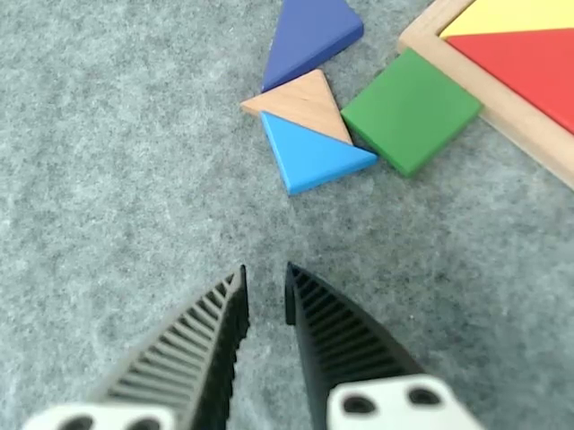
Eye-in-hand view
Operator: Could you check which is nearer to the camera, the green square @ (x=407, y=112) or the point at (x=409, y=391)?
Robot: In the comparison between the green square @ (x=407, y=112) and the point at (x=409, y=391), the closer to the camera is the point at (x=409, y=391).
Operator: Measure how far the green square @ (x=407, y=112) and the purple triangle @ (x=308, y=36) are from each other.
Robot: The vector from the green square @ (x=407, y=112) to the purple triangle @ (x=308, y=36) has a length of 5.0 centimeters.
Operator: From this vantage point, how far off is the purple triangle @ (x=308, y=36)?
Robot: The distance from the camera to the purple triangle @ (x=308, y=36) comes out to 16.0 centimeters.
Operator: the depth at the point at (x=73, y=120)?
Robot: The point at (x=73, y=120) sits 18.0 centimeters from the camera.
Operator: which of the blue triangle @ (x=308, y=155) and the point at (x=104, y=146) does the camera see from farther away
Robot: Between the blue triangle @ (x=308, y=155) and the point at (x=104, y=146), the greater distance from the camera belongs to the point at (x=104, y=146).
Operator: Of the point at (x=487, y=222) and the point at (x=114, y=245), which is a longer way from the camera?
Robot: Of the point at (x=487, y=222) and the point at (x=114, y=245), the one with the larger depth is the point at (x=114, y=245).
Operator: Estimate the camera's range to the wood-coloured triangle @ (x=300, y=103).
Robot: In this image, the depth of the wood-coloured triangle @ (x=300, y=103) is roughly 15.5 centimeters.
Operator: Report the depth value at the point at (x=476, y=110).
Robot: From where the picture was taken, the point at (x=476, y=110) is about 14.1 centimeters away.
